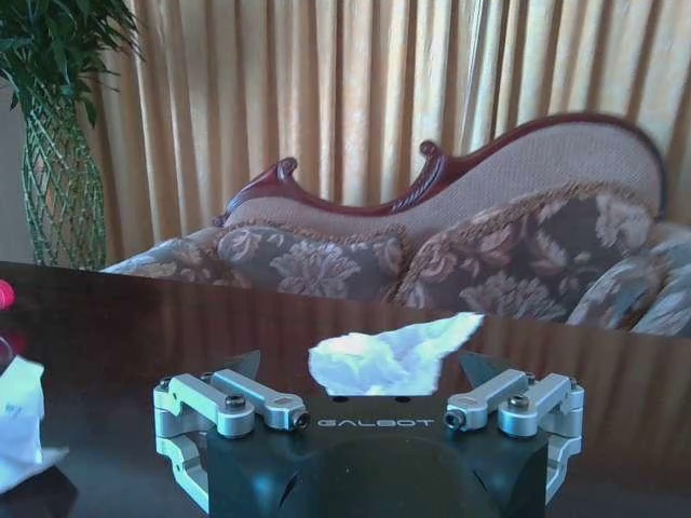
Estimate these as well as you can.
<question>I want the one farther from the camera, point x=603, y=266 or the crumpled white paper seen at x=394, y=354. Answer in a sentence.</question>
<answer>The farther one is point x=603, y=266.</answer>
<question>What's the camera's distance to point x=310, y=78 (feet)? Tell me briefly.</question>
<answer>Depth: 6.9 feet.</answer>
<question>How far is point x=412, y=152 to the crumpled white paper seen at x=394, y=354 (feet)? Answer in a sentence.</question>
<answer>My estimate is 6.2 feet.</answer>
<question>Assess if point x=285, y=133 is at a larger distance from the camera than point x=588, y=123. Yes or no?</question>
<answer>Yes.</answer>
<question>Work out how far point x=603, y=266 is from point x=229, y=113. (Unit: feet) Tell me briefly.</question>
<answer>~6.2 feet</answer>
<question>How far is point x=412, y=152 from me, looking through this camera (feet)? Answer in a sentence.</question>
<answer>The depth is 6.9 feet.</answer>
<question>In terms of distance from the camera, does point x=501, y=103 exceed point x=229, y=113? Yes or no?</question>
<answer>No.</answer>
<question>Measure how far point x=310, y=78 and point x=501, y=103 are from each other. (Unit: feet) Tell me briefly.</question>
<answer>About 3.1 feet, straight-line.</answer>
